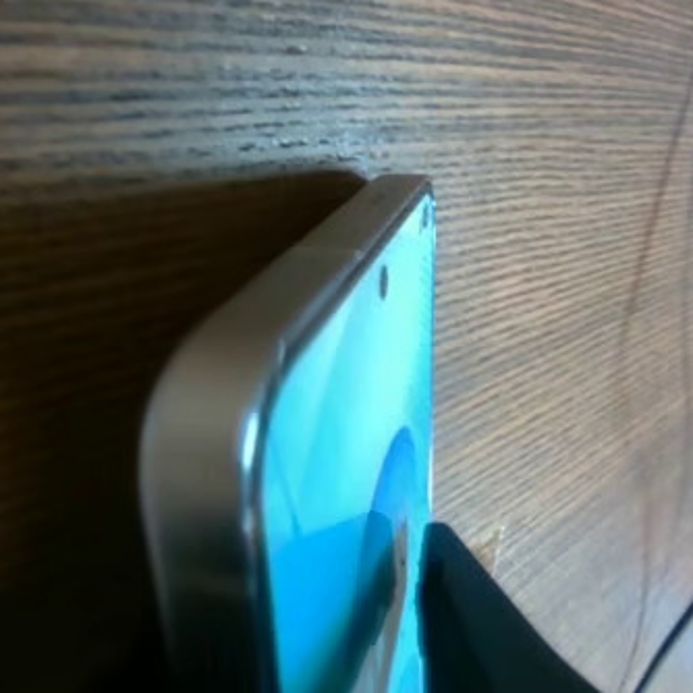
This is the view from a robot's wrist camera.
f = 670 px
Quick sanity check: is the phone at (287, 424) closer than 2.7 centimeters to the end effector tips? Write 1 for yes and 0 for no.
0
